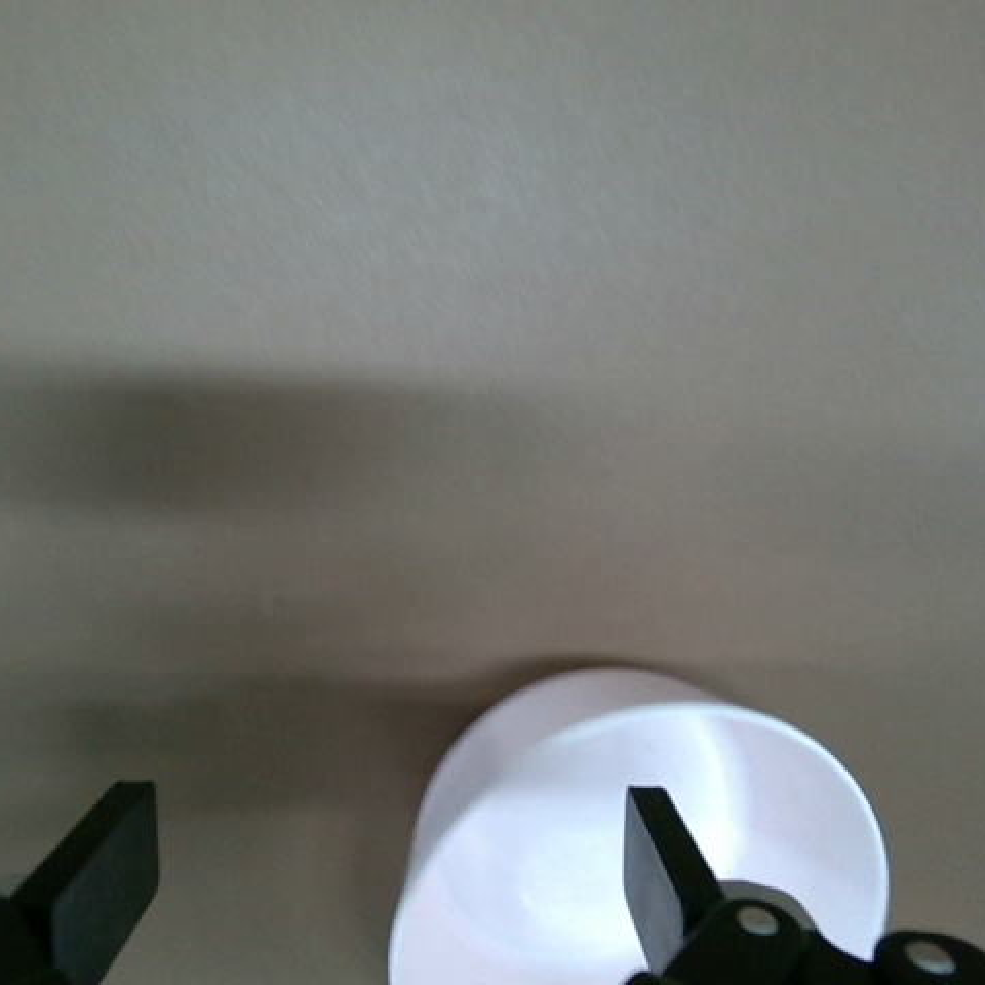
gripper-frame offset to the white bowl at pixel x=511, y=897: Right by 2.9 centimetres, down by 5.4 centimetres, forward by 5.4 centimetres.
